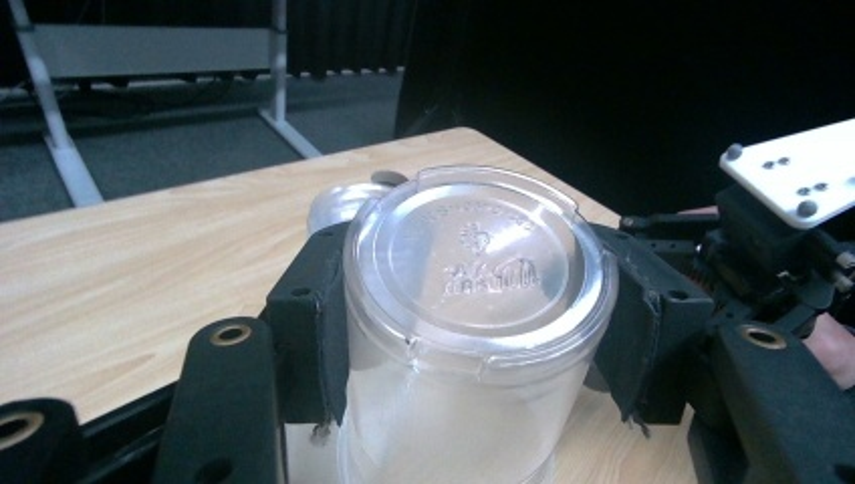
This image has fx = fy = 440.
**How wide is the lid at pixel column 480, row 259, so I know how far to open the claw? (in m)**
0.052 metres

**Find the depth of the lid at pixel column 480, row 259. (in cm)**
9.1 centimetres

